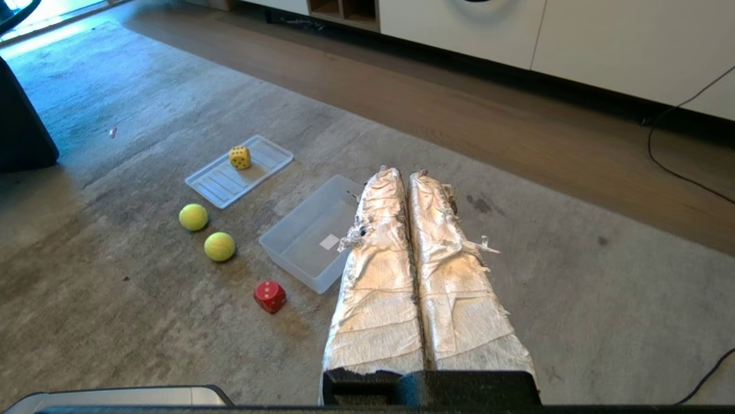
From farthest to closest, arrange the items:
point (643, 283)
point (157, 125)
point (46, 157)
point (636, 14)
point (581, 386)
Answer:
point (157, 125)
point (46, 157)
point (636, 14)
point (643, 283)
point (581, 386)

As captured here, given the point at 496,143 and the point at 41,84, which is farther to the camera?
the point at 41,84

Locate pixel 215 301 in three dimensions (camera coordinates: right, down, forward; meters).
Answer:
(-0.330, 0.206, 0.853)

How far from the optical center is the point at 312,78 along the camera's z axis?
152.0 centimetres

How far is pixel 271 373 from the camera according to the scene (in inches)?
28.97

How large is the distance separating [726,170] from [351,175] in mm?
1019

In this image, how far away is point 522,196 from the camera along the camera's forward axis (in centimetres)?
101.0

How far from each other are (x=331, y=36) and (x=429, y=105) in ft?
2.387

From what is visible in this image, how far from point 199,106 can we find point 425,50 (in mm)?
922

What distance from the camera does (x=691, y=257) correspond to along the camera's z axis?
2.804 feet

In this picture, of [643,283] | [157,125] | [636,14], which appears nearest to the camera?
[643,283]

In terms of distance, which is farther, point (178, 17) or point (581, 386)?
point (178, 17)

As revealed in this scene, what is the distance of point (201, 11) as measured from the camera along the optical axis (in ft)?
6.997

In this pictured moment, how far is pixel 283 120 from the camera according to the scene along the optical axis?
1328 millimetres

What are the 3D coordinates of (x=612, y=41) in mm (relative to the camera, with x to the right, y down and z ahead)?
(668, -451, 1052)

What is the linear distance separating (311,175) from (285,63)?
29.01 inches

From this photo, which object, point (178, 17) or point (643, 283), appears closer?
point (643, 283)

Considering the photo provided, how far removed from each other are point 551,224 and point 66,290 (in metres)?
1.147

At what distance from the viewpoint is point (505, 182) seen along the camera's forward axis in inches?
41.34

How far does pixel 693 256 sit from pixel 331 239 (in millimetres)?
818

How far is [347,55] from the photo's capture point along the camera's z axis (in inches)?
64.90

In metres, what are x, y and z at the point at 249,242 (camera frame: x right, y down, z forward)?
(-0.290, 0.087, 0.963)

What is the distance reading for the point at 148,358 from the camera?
0.772 metres
